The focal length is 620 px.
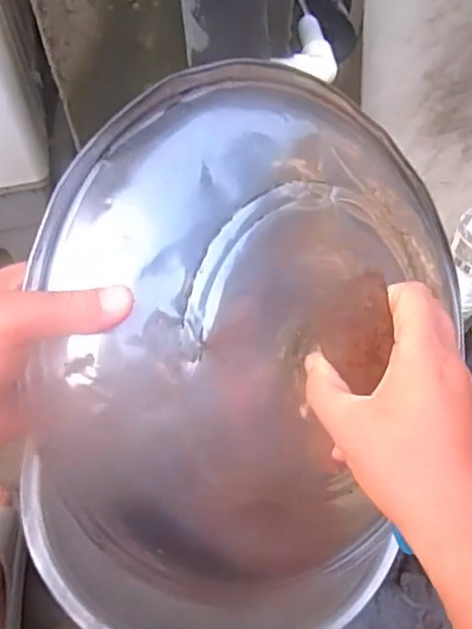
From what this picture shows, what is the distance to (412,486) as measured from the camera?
0.977 ft

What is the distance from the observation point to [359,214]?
1.301 feet

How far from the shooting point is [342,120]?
0.407 metres

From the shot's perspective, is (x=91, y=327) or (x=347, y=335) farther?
(x=347, y=335)

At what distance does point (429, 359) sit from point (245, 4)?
0.432m

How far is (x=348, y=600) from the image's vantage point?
2.267 ft

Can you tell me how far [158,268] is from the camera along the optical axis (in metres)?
0.324

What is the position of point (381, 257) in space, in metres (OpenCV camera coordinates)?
(0.097, -0.037, 0.409)

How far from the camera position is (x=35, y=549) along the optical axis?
27.74 inches

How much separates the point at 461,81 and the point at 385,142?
1.683 ft

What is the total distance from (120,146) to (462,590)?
27.7 cm

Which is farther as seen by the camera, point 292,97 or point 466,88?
point 466,88

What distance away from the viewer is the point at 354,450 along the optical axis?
0.315 meters

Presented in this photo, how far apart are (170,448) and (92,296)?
93mm

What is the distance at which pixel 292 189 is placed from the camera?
36.3cm

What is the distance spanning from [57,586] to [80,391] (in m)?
0.475

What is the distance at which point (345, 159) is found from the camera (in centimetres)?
39.4

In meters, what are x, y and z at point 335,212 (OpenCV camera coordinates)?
(0.062, -0.062, 0.384)

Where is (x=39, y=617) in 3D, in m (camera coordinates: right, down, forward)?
(-0.252, 0.394, 0.810)

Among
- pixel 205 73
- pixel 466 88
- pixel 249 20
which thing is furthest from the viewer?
pixel 466 88

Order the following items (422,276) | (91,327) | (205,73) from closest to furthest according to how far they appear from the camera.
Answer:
(91,327)
(205,73)
(422,276)

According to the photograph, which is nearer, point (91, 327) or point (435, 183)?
point (91, 327)

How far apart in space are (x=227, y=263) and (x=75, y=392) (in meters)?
0.104
